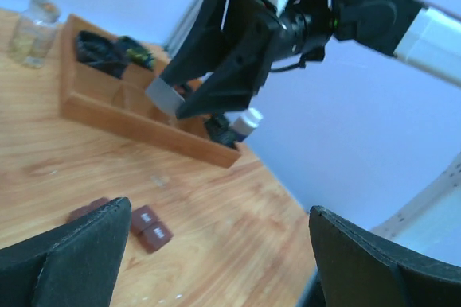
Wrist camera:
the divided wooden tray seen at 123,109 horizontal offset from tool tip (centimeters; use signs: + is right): -16.0
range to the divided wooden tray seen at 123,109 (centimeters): 49.6
